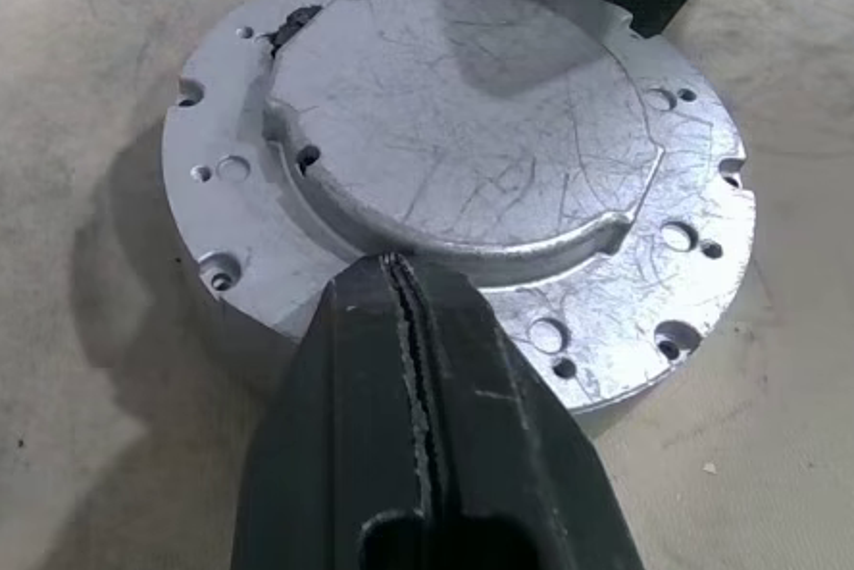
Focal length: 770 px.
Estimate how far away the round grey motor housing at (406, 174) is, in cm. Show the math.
Actual span: about 9.0 cm
Edges: (164, 156), (753, 200)
Apparent span = sqrt((753 - 164)^2 + (200 - 156)^2) = 591 px
Distance = focal length * actual span / apparent span = 770 * 9.0 / 591 = 11.7 cm
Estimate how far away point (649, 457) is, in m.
0.127
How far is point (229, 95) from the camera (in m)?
0.127
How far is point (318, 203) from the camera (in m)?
0.112
